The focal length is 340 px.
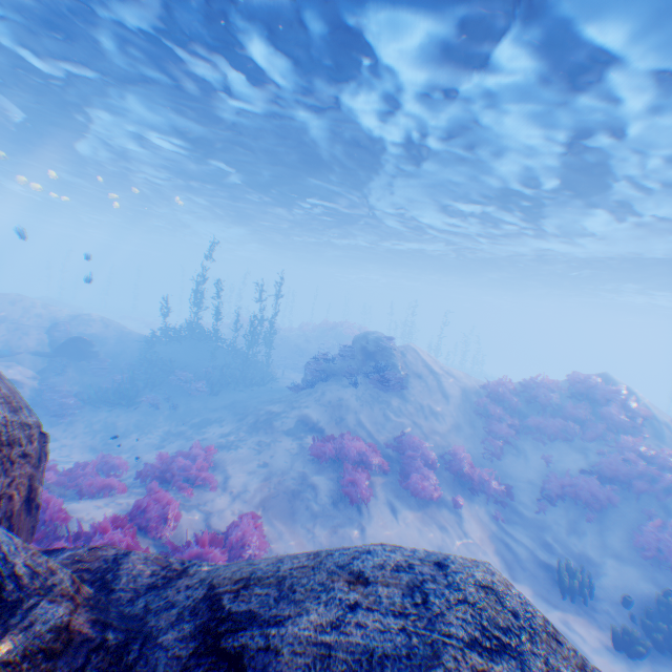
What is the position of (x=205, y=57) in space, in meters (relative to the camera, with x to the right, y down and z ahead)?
(-4.08, -8.71, 10.49)

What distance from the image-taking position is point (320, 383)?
16516 millimetres

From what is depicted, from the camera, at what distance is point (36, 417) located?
12.2 feet

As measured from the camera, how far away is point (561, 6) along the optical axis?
23.4ft

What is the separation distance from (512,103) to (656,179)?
783cm

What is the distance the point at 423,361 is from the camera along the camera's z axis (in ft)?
56.7

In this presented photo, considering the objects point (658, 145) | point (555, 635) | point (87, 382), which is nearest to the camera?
point (555, 635)

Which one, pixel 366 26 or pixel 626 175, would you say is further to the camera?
pixel 626 175

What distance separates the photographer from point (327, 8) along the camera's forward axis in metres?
8.10

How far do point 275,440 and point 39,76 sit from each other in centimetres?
1684

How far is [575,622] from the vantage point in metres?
8.22

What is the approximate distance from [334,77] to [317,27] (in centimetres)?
179

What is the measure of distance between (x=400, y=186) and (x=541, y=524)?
16.3 metres

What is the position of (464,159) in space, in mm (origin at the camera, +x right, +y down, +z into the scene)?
(5401, -7429, 14109)

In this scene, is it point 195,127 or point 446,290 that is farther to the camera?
point 446,290

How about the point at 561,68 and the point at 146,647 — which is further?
the point at 561,68

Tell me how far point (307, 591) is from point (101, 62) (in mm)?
16536

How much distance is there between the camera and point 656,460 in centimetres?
1155

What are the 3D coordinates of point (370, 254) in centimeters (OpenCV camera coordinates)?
(402, -960, 3962)

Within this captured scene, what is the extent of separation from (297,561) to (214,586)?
72 cm

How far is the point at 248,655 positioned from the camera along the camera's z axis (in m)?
2.30

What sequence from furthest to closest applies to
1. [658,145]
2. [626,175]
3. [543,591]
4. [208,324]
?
[208,324]
[626,175]
[658,145]
[543,591]

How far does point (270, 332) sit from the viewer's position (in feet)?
75.5
